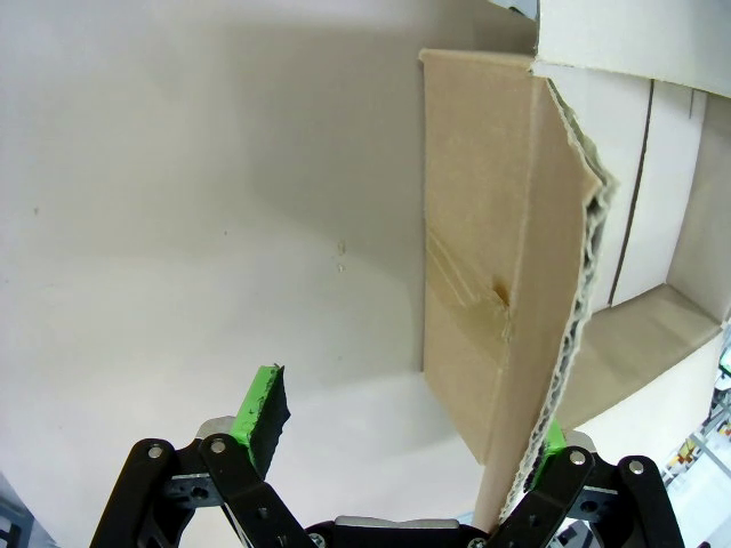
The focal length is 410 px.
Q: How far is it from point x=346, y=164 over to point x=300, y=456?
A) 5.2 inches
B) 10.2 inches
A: B
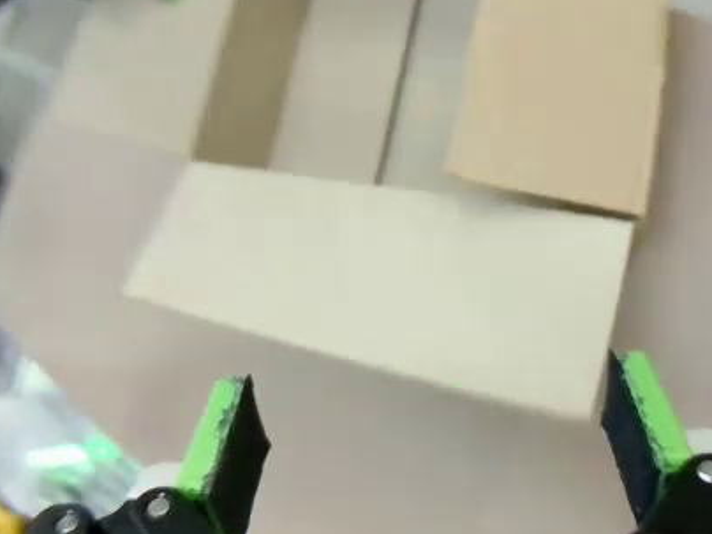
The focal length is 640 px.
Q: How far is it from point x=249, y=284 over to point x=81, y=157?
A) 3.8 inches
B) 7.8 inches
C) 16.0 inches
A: C
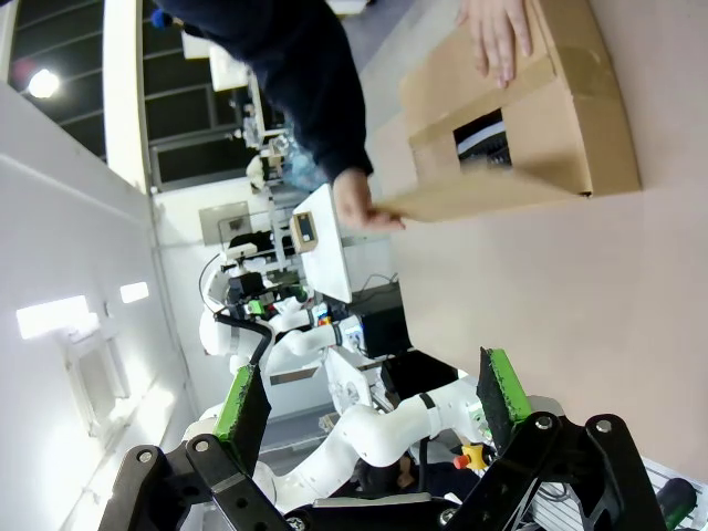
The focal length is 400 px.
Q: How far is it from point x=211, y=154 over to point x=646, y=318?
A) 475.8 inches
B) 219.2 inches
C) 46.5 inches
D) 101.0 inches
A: B
